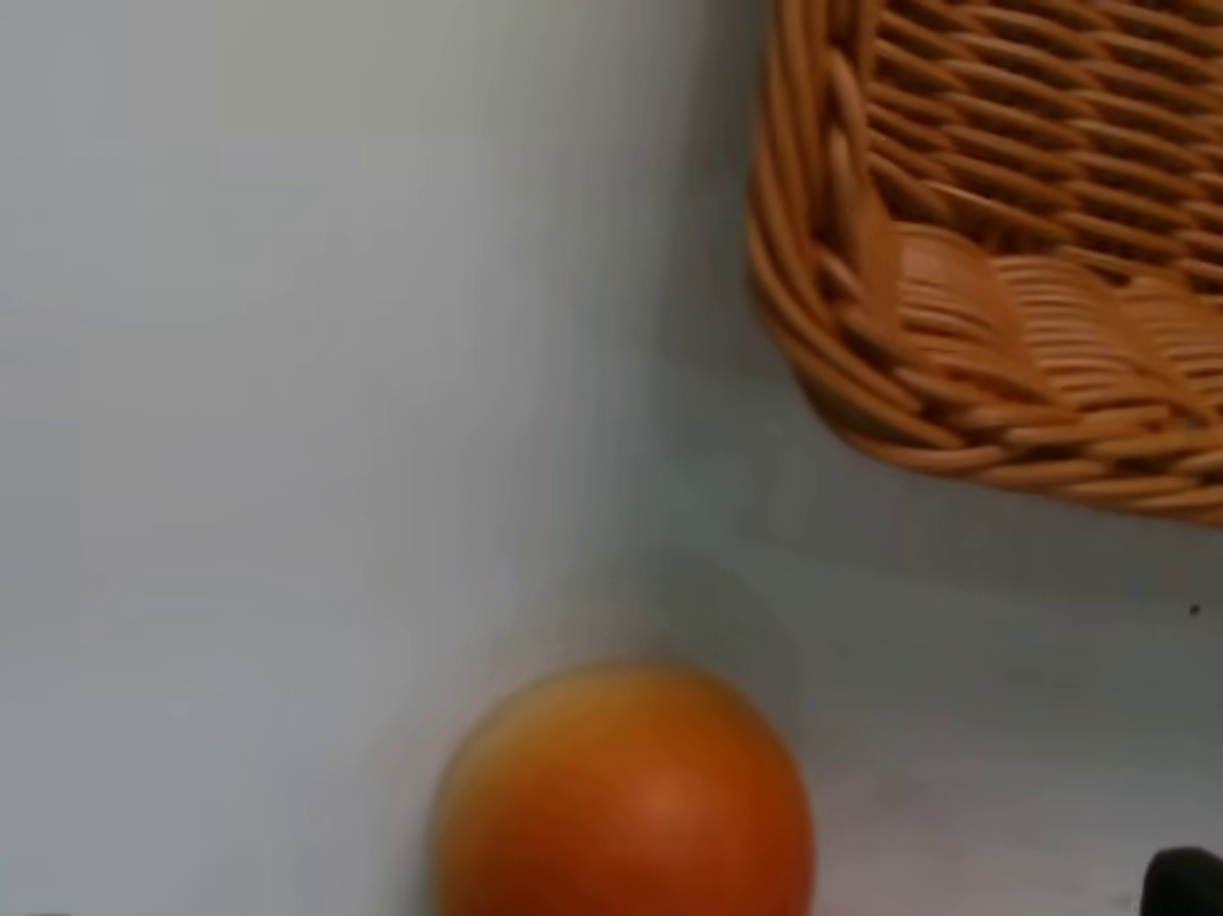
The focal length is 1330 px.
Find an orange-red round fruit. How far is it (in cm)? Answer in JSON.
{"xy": [627, 844], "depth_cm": 20.6}
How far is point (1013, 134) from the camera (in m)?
0.225
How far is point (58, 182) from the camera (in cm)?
21.2
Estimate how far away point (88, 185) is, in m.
0.212
